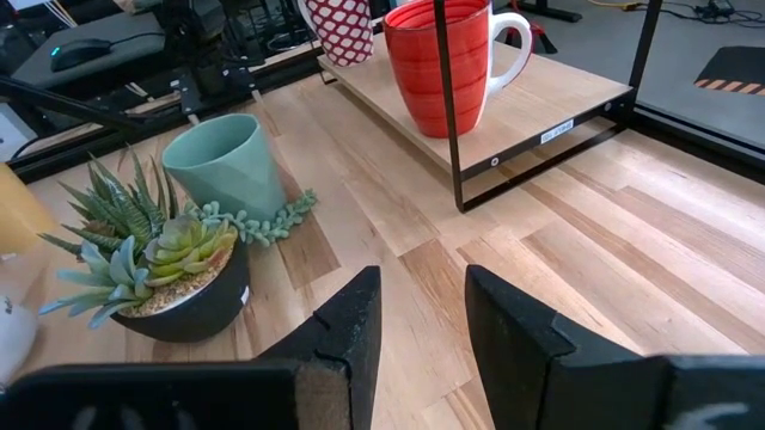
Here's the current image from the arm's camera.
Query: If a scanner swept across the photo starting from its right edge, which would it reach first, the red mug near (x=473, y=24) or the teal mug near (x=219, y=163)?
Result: the red mug
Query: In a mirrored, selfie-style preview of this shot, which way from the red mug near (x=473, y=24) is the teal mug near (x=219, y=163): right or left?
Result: right
